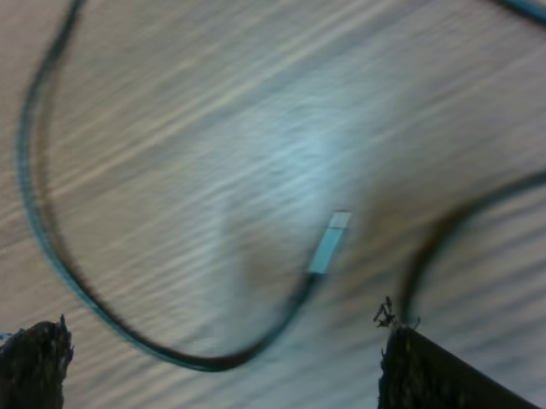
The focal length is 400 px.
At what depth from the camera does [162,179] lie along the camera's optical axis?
19.3cm

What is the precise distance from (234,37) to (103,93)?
0.239 ft

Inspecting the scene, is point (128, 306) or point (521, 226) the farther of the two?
point (128, 306)

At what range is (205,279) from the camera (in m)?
0.191

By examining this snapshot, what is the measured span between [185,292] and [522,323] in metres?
0.141

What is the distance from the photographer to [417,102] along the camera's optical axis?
0.171 m

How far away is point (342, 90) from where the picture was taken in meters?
0.176

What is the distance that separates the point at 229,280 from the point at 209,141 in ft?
0.217

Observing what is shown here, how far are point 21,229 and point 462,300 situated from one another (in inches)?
8.68

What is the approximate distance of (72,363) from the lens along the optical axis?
0.680 ft

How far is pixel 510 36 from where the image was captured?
0.536ft

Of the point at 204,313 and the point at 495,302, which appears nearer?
the point at 495,302

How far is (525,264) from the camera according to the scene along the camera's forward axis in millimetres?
166

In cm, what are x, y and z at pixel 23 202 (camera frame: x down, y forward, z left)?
(-0.1, 21.0, 13.9)

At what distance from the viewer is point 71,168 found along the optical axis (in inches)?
8.00

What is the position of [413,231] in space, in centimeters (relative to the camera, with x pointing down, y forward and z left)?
(1.1, 17.3, -5.7)

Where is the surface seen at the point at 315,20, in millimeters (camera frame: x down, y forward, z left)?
(-80, 177, -18)

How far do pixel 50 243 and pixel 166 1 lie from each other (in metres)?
0.139

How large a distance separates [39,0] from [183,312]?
0.602 ft

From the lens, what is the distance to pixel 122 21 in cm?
19.4

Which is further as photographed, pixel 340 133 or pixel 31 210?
pixel 31 210
